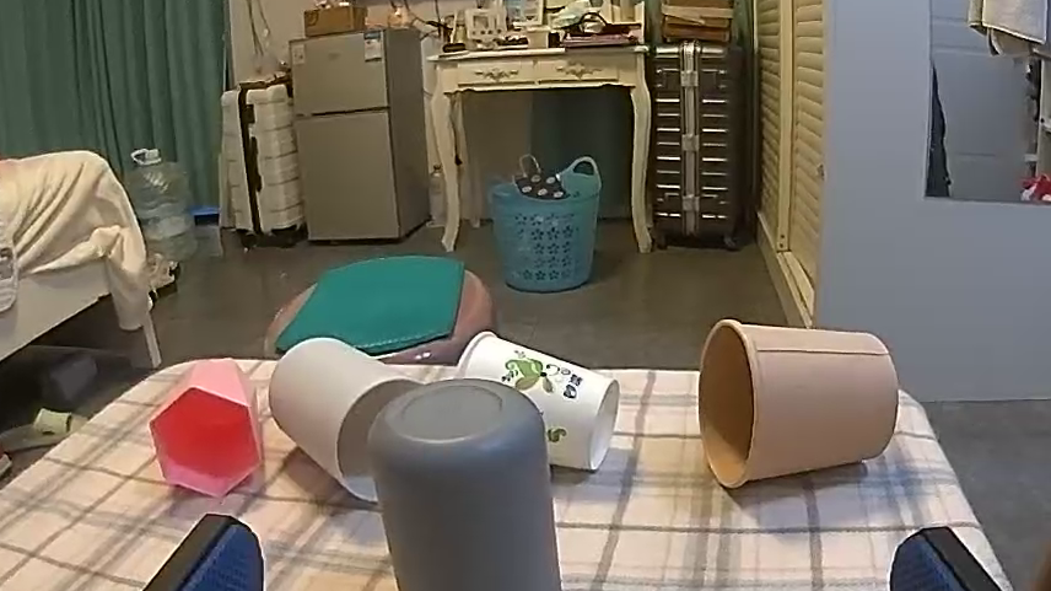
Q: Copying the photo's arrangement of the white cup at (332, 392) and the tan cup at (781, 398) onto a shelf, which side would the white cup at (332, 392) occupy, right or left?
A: left
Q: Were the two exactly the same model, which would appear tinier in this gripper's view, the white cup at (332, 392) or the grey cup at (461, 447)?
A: the white cup
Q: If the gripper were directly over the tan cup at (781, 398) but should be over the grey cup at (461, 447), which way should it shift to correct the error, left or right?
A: left
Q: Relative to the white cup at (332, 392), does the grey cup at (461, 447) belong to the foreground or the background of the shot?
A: the foreground
